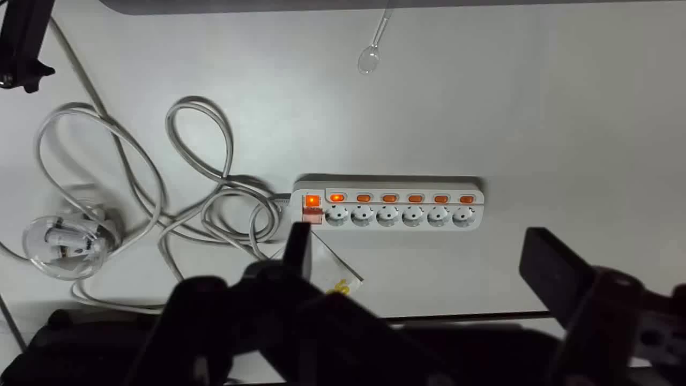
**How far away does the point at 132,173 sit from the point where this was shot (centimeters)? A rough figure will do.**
It's roughly 63 centimeters from the lens.

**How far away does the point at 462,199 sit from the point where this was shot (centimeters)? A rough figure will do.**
It's roughly 64 centimeters from the lens.

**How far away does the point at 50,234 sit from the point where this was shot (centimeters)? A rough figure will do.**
It's roughly 60 centimeters from the lens.

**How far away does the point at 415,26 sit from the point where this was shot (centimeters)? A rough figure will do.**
It's roughly 55 centimeters from the lens.

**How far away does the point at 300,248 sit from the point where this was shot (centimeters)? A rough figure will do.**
It's roughly 13 centimeters from the lens.

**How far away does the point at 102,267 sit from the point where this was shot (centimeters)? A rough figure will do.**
It's roughly 71 centimeters from the lens.

